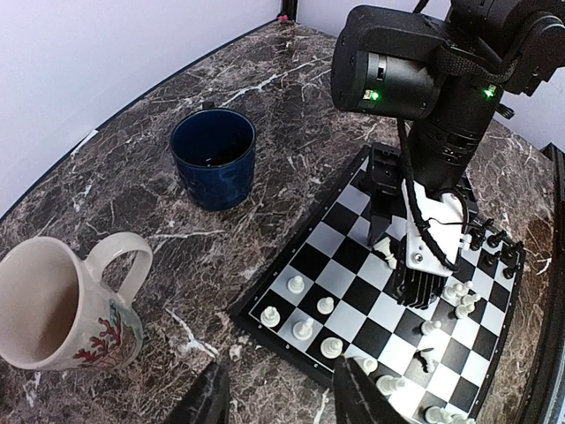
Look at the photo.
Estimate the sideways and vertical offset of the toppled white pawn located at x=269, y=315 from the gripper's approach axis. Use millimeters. Left 8 mm / down 107 mm
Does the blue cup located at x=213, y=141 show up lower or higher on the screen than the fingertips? Higher
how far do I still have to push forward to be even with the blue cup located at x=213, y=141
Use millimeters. Approximately 289 mm
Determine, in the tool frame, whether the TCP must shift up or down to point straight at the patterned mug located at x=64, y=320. Down
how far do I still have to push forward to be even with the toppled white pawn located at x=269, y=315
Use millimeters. Approximately 144 mm
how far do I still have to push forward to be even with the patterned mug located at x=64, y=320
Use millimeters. Approximately 102 mm
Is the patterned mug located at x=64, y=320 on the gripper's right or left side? Left
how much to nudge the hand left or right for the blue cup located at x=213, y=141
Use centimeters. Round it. Left 8 cm
